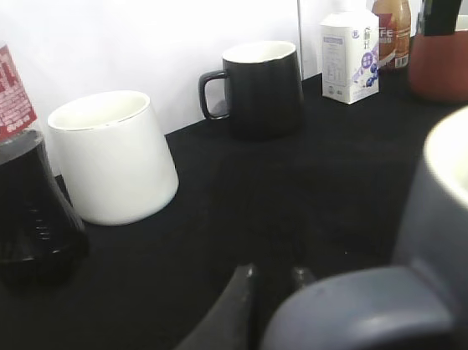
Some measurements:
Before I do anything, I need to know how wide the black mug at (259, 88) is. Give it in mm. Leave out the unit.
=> 110
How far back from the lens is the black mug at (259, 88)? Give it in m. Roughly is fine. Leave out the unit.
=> 0.42
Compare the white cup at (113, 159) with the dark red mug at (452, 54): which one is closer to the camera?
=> white cup
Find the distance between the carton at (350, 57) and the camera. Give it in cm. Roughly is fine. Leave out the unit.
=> 48
